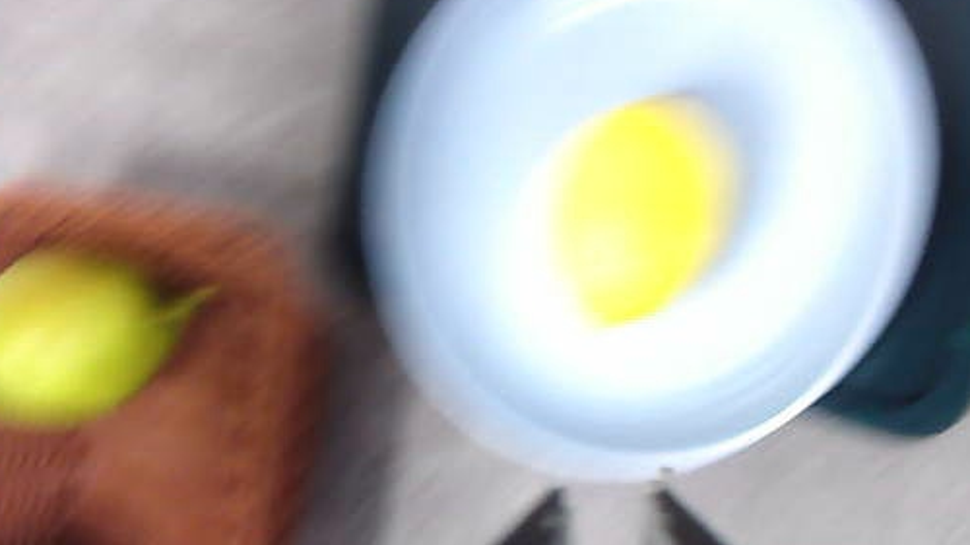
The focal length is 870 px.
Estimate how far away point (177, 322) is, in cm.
38.6
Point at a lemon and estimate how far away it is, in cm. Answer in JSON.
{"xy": [643, 173], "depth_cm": 26.8}
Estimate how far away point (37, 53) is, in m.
0.484
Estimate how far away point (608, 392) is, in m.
0.314
